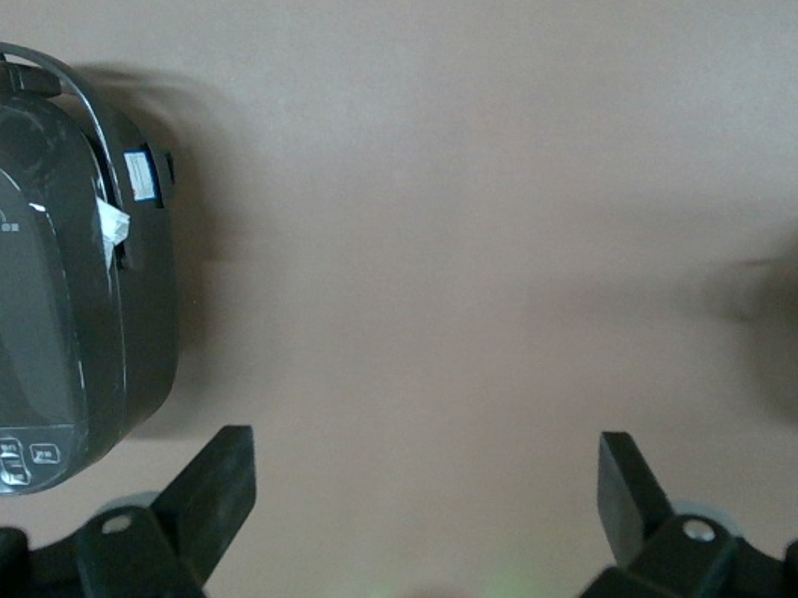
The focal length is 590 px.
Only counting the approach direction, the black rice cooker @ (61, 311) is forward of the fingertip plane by 29.6 centimeters.
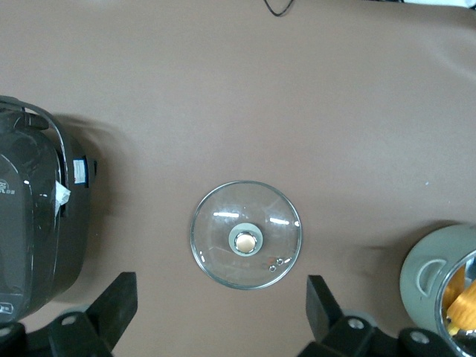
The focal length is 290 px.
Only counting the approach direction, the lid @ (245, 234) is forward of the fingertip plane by 40.6 centimeters.
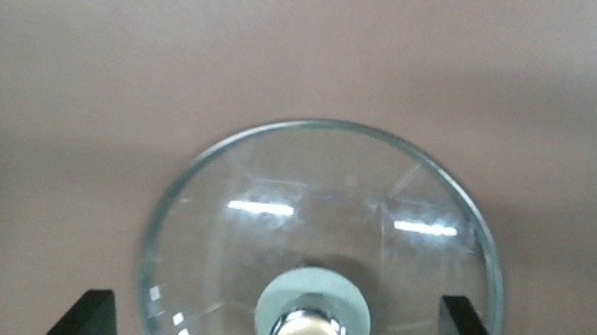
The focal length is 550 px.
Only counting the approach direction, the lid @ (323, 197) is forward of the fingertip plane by 18.7 centimeters.
